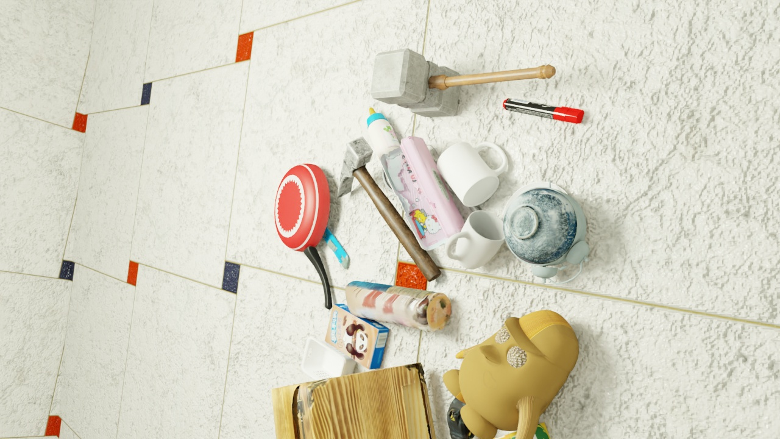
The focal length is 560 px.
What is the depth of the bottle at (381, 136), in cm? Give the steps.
Opposite edges: (369, 108), (391, 151)
Real size ≈ 10.0 cm
Size in pixels = √((391 - 369)² + (151 - 108)²) = 48 px
Distance = focal length × real size / size in pixels = 560 × 10.0 / 48 = 116.7 cm
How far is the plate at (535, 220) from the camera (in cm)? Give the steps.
Opposite edges: (539, 187), (539, 262)
Real size ≈ 12.3 cm
Size in pixels = 262 - 187 = 75 px
Distance = focal length × real size / size in pixels = 560 × 12.3 / 75 = 91.8 cm
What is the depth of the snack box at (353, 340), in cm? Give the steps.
Opposite edges: (329, 321), (384, 351)
Real size ≈ 13.1 cm
Size in pixels = √((384 - 329)² + (351 - 321)²) = 63 px
Distance = focal length × real size / size in pixels = 560 × 13.1 / 63 = 116.4 cm
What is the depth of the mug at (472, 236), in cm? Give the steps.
Opposite edges: (498, 220), (461, 265)
Real size ≈ 9.9 cm
Size in pixels = √((498 - 461)² + (265 - 220)²) = 58 px
Distance = focal length × real size / size in pixels = 560 × 9.9 / 58 = 95.6 cm
